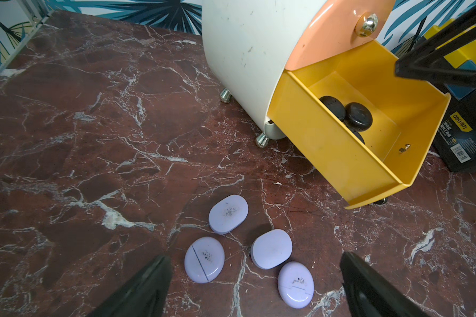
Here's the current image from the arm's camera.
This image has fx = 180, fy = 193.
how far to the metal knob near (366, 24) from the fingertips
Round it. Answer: 25 cm
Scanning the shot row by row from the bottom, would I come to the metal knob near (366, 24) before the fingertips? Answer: no
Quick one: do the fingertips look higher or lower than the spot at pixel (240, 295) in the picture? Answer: higher
